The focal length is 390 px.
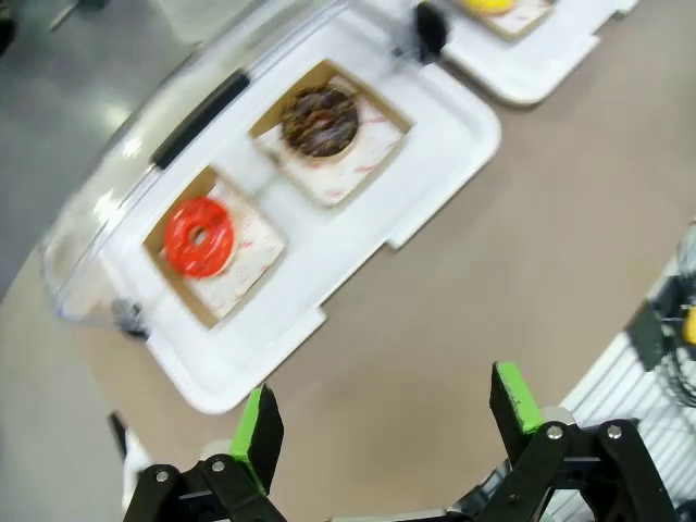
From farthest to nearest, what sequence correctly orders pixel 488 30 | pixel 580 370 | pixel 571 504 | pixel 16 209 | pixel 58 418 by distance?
pixel 16 209
pixel 58 418
pixel 571 504
pixel 488 30
pixel 580 370

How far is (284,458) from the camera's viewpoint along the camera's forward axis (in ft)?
1.328

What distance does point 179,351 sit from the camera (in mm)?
419

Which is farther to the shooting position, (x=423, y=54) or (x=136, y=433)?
(x=136, y=433)

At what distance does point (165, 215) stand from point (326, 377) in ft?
0.884

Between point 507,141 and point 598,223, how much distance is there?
14.2 cm

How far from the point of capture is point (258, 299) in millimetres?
423

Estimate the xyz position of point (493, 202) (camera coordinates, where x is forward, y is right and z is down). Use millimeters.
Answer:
(407, 159, -70)

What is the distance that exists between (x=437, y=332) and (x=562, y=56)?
0.386 metres

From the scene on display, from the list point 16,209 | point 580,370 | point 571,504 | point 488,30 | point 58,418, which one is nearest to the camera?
point 580,370

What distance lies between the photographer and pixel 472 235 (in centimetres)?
40.6

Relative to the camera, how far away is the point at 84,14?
5.788 feet

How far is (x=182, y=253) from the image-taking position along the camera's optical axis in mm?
409

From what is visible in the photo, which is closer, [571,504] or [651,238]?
[651,238]

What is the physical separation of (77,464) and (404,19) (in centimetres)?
201.2

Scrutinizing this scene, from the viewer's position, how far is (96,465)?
132.6 centimetres

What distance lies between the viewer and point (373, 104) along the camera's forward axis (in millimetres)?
418

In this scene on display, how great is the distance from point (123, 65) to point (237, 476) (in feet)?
7.160

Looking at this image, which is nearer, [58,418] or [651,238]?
[651,238]

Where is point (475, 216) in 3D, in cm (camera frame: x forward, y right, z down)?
(40.8, 13.8, -5.4)

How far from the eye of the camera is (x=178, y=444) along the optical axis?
422mm

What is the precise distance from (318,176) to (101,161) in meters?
0.226

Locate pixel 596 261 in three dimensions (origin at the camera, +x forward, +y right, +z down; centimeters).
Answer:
(38.2, 27.9, -0.6)
